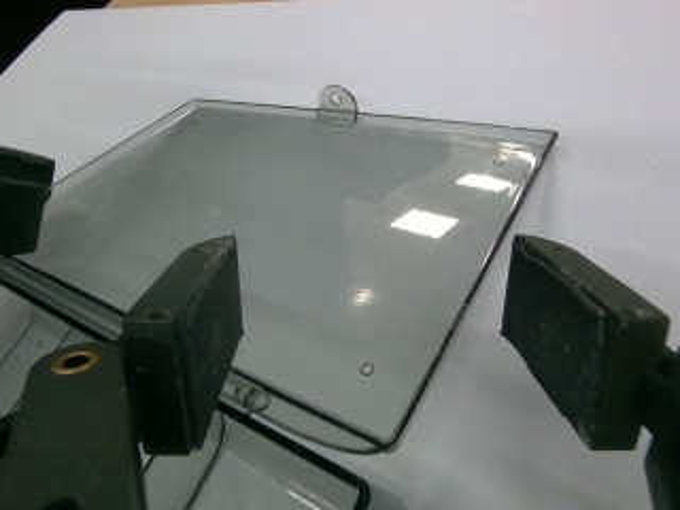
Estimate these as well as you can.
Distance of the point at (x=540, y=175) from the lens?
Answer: 15.5cm.
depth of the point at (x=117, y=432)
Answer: 5.1cm.
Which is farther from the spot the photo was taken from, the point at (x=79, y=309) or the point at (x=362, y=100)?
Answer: The point at (x=362, y=100).
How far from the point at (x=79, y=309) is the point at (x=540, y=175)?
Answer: 14.6cm.
